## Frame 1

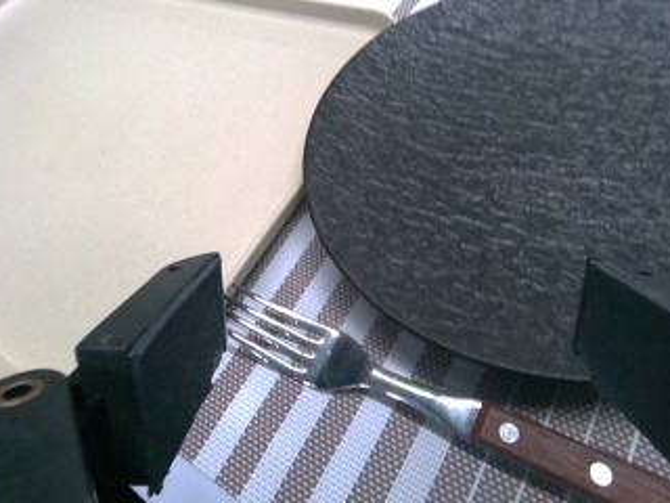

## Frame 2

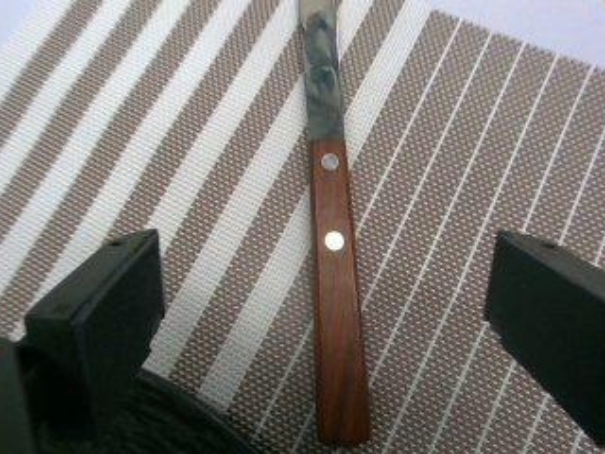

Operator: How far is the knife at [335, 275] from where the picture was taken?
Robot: 13.2 centimeters.
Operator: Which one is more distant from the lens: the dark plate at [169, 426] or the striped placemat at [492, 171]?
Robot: The striped placemat.
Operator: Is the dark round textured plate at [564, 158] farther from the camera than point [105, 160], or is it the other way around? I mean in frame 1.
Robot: Point [105, 160].
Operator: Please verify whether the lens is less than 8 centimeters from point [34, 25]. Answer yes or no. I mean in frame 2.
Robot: No.
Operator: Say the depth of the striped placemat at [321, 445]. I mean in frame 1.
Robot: 16.2 centimeters.
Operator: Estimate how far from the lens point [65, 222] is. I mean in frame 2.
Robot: 14.7 centimeters.
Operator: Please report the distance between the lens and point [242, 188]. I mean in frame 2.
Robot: 14.9 centimeters.
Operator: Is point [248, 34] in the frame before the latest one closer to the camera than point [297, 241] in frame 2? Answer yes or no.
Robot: No.
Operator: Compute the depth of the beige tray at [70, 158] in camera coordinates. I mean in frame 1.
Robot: 27.7 centimeters.
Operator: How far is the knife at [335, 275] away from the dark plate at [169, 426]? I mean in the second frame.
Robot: 6.5 centimeters.
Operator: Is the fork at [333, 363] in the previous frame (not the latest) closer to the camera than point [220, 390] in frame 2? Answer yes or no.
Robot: No.
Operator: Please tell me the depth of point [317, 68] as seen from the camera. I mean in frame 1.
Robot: 26.8 centimeters.
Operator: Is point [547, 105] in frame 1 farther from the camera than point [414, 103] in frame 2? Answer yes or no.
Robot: Yes.
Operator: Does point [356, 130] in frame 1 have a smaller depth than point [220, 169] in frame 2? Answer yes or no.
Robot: No.
